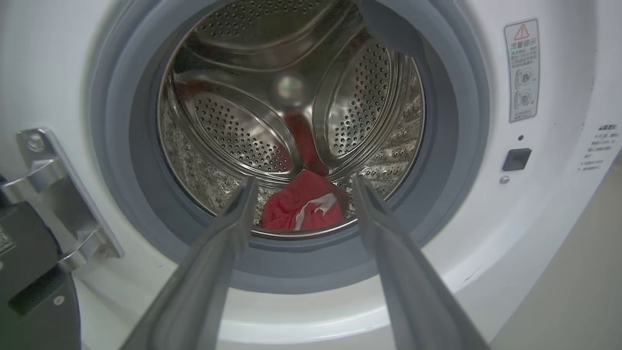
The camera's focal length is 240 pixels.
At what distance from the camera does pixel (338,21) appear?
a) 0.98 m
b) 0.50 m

b)

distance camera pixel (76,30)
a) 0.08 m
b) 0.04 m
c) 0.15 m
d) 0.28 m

c)

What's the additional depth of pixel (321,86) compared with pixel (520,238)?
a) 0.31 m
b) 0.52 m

a)

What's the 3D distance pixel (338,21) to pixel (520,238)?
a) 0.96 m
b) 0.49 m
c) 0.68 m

b)

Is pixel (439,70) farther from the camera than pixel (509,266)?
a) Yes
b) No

b)

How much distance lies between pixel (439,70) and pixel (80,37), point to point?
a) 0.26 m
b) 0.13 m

a)

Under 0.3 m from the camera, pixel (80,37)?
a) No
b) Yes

b)

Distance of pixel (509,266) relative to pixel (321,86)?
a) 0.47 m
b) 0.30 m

a)

